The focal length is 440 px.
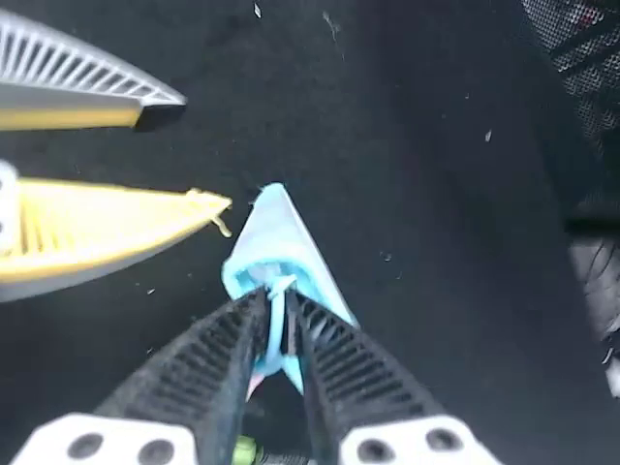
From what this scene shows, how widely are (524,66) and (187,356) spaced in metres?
0.477

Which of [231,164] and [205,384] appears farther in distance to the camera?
[231,164]

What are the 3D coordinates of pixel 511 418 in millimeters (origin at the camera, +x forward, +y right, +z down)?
(399, 187, 173)

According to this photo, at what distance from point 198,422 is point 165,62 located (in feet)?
0.996

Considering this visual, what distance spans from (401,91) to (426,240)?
0.446ft

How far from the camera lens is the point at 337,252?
1.170 ft

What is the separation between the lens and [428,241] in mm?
389

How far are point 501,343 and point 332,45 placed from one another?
12.06 inches

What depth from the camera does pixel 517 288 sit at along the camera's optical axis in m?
0.418

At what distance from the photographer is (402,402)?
8.6 centimetres

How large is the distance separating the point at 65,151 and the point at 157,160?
5.8cm

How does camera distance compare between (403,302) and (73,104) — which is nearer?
(73,104)

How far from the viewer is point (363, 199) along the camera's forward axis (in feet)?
1.217

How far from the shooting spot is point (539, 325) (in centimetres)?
42.1

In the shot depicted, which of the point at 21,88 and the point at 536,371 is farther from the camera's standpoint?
the point at 536,371

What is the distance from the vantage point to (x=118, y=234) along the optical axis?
0.363ft

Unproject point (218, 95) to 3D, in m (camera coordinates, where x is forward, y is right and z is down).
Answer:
(0.336, -0.066, -0.100)

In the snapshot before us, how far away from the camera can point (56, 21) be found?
301mm

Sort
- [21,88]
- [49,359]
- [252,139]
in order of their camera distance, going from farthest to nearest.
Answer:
1. [252,139]
2. [49,359]
3. [21,88]

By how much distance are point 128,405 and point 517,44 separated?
19.67 inches

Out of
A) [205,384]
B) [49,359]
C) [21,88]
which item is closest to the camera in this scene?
[205,384]

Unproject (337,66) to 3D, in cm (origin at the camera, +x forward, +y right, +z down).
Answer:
(37.7, 2.8, -13.7)

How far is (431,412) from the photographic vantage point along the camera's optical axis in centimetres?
8.4
